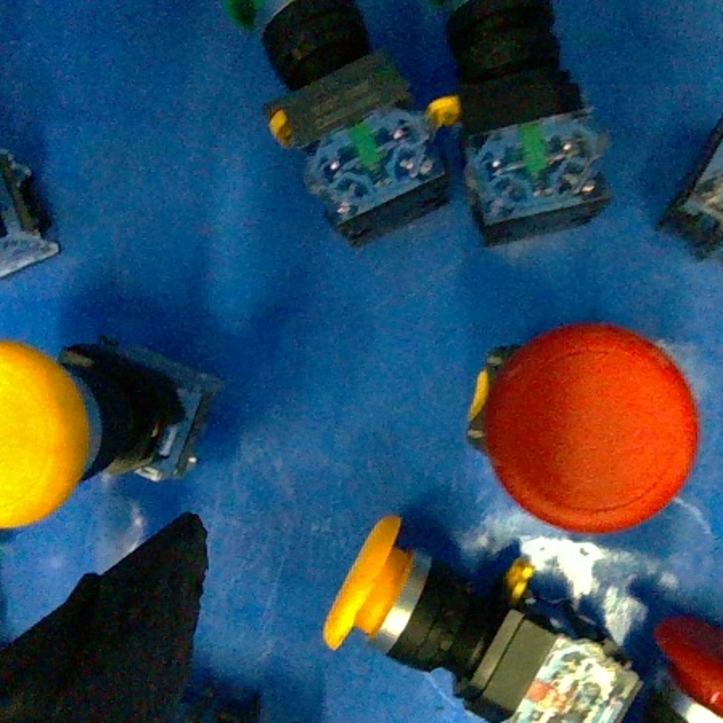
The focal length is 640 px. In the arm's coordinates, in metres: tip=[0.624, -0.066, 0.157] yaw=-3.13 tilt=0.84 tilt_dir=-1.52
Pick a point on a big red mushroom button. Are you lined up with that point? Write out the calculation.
Big red mushroom button: pixel (588, 428)
Where the gripper would land if it went straight down: (443, 559)
Offset right in the picture ≈ 0.023 m
Offset up in the picture ≈ 0.020 m
Picture right, in the arm's axes = (cos(yaw), sin(yaw)) = (cos(-3.13), sin(-3.13)) = (-1.000, -0.012)
Picture up, in the arm's axes = (-sin(yaw), cos(yaw)) = (0.012, -1.000)
Move = offset right * picture right + offset up * picture up = 0.023 * (-1.000, -0.012) + 0.020 * (0.012, -1.000) = (-0.023, -0.020) m
New position = tip + move = (0.624, -0.066) + (-0.023, -0.020) = (0.601, -0.086) m
Distance to move = sqrt((-0.023)^2 + (-0.020)^2) = 0.030 m
Lined up (within 0.02 m)? 0.030 >= 0.02, so no
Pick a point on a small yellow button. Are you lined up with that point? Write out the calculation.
Small yellow button: pixel (370, 585)
Where the gripper would land if it went straight down: (443, 559)
Offset right in the picture ≈ -0.019 m
Offset up in the picture ≈ -0.007 m
Picture right, in the arm's axes = (cos(yaw), sin(yaw)) = (cos(-3.13), sin(-3.13)) = (-1.000, -0.012)
Picture up, in the arm's axes = (-sin(yaw), cos(yaw)) = (0.012, -1.000)
Move = offset right * picture right + offset up * picture up = -0.019 * (-1.000, -0.012) + (-0.007) * (0.012, -1.000) = (0.019, 0.007) m
New position = tip + move = (0.624, -0.066) + (0.019, 0.007) = (0.643, -0.059) m
Distance to move = sqrt(0.019^2 + 0.007^2) = 0.02025 m
Lined up (within 0.02 m)? 0.02025 >= 0.02, so no
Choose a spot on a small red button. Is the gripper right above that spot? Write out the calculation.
Small red button: pixel (715, 667)
Where the gripper would land if it went straight down: (443, 559)
Offset right in the picture ≈ 0.067 m
Offset up in the picture ≈ -0.025 m
Picture right, in the arm's axes = (cos(yaw), sin(yaw)) = (cos(-3.13), sin(-3.13)) = (-1.000, -0.012)
Picture up, in the arm's axes = (-sin(yaw), cos(yaw)) = (0.012, -1.000)
Move = offset right * picture right + offset up * picture up = 0.067 * (-1.000, -0.012) + (-0.025) * (0.012, -1.000) = (-0.067, 0.024) m
New position = tip + move = (0.624, -0.066) + (-0.067, 0.024) = (0.557, -0.042) m
Distance to move = sqrt((-0.067)^2 + 0.024^2) = 0.071 m
Lined up (within 0.02 m)? 0.071 >= 0.02, so no
